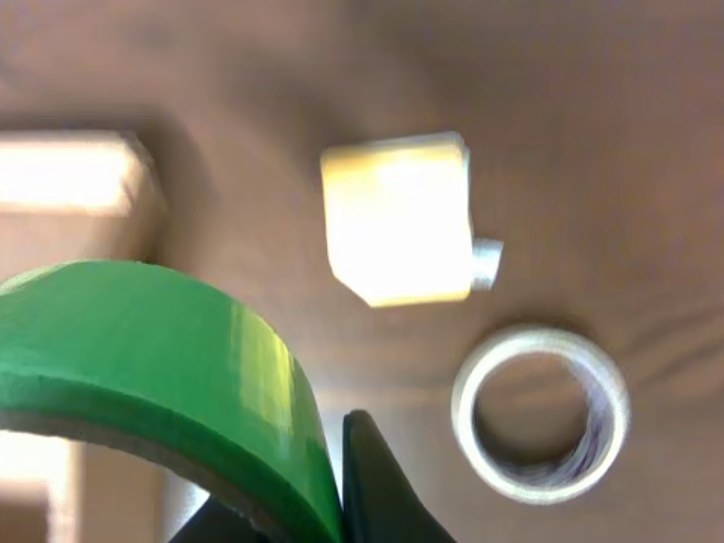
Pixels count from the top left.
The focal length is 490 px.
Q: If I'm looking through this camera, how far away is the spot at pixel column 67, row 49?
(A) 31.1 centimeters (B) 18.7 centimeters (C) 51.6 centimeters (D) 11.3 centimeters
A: A
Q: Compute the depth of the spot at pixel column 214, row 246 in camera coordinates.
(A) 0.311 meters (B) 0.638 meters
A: A
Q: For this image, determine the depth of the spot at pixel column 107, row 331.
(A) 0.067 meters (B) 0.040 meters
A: A
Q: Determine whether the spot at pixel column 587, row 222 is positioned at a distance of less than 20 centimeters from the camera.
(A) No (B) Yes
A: A
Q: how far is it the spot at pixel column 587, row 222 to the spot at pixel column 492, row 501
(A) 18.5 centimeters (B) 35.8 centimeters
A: A
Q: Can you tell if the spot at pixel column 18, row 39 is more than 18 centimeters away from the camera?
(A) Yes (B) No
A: A
